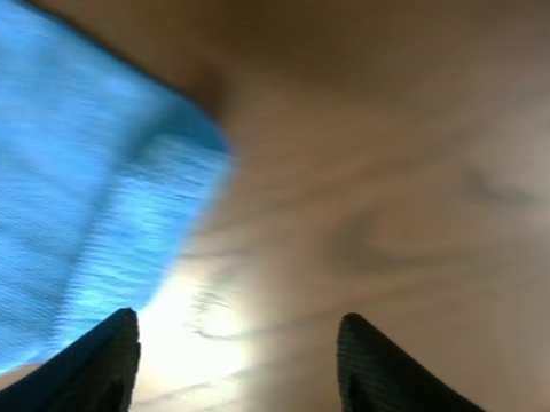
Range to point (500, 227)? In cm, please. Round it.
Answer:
Approx. 22 centimeters.
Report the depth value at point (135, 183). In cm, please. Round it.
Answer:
Approx. 18 centimeters.
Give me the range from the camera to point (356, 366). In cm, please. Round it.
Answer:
Approx. 8 centimeters.
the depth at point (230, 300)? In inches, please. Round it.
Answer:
Approx. 8 inches.
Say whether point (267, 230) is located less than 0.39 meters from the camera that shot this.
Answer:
Yes.
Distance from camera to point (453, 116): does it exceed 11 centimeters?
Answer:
Yes.
